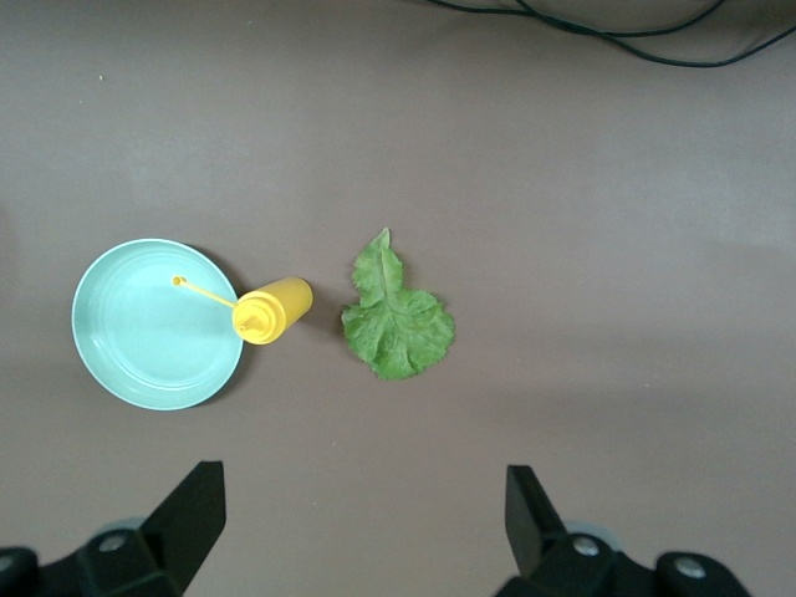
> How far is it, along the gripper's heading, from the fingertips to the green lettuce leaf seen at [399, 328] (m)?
For the fingertips to be even with the green lettuce leaf seen at [399, 328], the arm must advance 0.391 m.
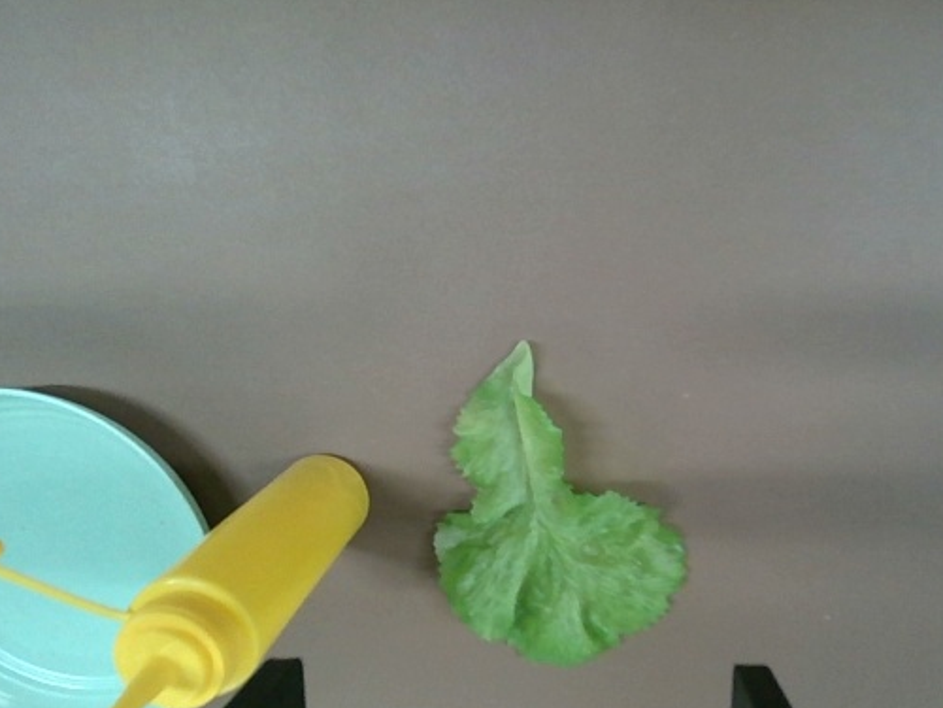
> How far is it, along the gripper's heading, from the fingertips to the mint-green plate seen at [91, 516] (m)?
For the fingertips to be even with the mint-green plate seen at [91, 516], the arm must advance 0.219 m.
